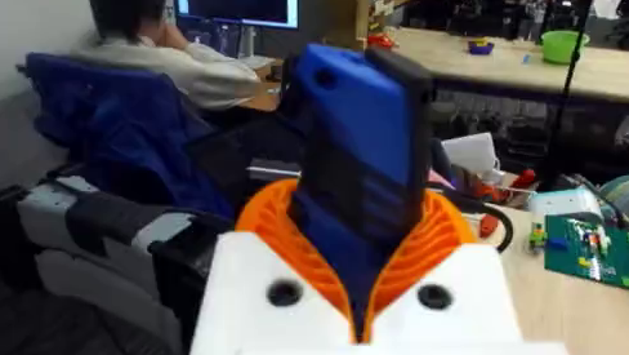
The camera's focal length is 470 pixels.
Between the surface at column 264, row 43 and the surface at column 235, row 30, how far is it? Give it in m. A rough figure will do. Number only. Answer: 0.4
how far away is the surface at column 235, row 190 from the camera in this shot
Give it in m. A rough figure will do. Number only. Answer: 1.0
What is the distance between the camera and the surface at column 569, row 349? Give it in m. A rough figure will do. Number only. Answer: 0.6
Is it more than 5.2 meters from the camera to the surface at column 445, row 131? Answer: No.
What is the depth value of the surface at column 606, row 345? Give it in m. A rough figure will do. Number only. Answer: 0.6
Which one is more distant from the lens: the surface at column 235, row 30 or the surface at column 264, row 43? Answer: surface at column 264, row 43
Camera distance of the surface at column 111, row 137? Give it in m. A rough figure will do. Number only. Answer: 1.3
